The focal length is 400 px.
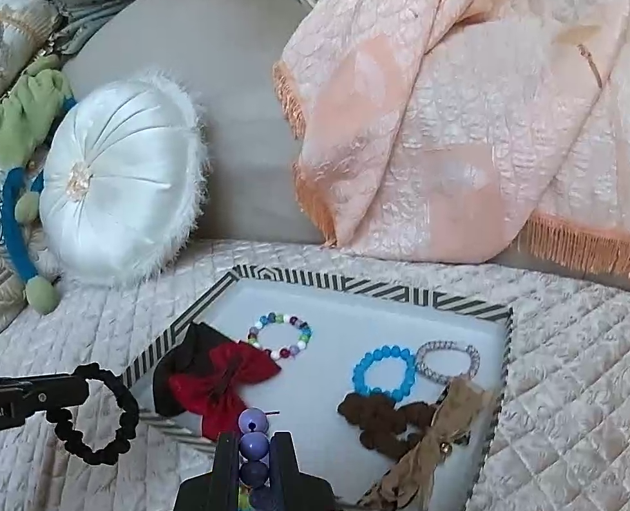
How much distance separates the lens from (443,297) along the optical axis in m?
0.375

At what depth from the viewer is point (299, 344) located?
1.264ft

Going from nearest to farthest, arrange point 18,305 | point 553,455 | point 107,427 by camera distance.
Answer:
point 553,455
point 107,427
point 18,305

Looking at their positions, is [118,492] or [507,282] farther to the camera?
[507,282]

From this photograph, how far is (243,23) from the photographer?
55.7 cm

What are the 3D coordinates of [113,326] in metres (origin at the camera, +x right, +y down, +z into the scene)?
(-0.278, 0.092, 0.495)

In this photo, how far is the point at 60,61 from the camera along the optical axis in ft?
2.482

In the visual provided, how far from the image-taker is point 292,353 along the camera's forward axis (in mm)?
379

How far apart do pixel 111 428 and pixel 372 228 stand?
40.1 centimetres

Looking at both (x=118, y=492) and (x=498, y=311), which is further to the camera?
(x=498, y=311)

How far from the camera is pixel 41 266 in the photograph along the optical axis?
648mm

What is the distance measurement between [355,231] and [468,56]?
28.6cm

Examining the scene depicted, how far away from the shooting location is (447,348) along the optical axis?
354mm

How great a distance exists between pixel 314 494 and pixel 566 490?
0.253m

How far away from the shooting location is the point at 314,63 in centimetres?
51.7

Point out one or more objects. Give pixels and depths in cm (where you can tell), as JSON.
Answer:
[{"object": "tray", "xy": [371, 290], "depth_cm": 41.4}, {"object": "purple bead bracelet", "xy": [253, 445]}]

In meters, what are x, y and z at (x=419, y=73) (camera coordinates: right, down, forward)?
(0.135, -0.230, 0.447)

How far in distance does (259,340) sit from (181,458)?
0.504ft
